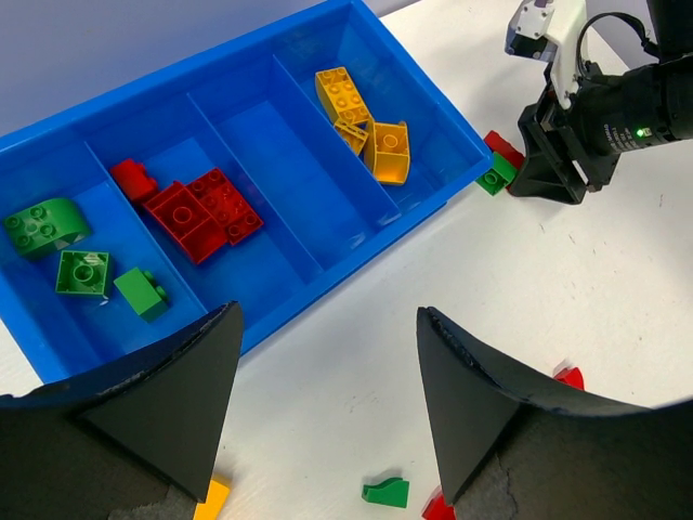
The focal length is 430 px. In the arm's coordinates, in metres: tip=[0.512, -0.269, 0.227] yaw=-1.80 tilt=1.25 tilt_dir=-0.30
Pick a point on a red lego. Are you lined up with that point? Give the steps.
Red lego: pixel (138, 186)
Where the gripper would land if lowered vertically: (281, 372)
Gap right in the image ~ -0.121 m
Gap up in the image ~ 0.128 m
Image right, in the arm's axes = (cos(yaw), sin(yaw)) = (cos(-1.80), sin(-1.80)) = (-0.227, -0.974)
Image up, in the arm's axes = (-sin(yaw), cos(yaw)) = (0.974, -0.227)
Move = gap right * image right + gap up * image up = -0.121 * (-0.227, -0.974) + 0.128 * (0.974, -0.227) = (0.152, 0.089) m
Target = tip + move = (0.512, -0.269) + (0.152, 0.089) = (0.664, -0.180) m
Distance to move = sqrt(0.152**2 + 0.089**2) = 0.176 m
Lined up (within 0.02 m)? 0.176 >= 0.02, so no
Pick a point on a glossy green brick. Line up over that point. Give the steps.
Glossy green brick: pixel (44, 228)
Where the gripper would land if lowered vertically: (281, 372)
Gap right in the image ~ -0.183 m
Gap up in the image ~ 0.094 m
Image right, in the arm's axes = (cos(yaw), sin(yaw)) = (cos(-1.80), sin(-1.80)) = (-0.227, -0.974)
Image up, in the arm's axes = (-sin(yaw), cos(yaw)) = (0.974, -0.227)
Move = gap right * image right + gap up * image up = -0.183 * (-0.227, -0.974) + 0.094 * (0.974, -0.227) = (0.133, 0.157) m
Target = tip + move = (0.512, -0.269) + (0.133, 0.157) = (0.645, -0.112) m
Distance to move = sqrt(0.133**2 + 0.157**2) = 0.206 m
Lined up before moving (within 0.02 m)? 0.206 >= 0.02, so no
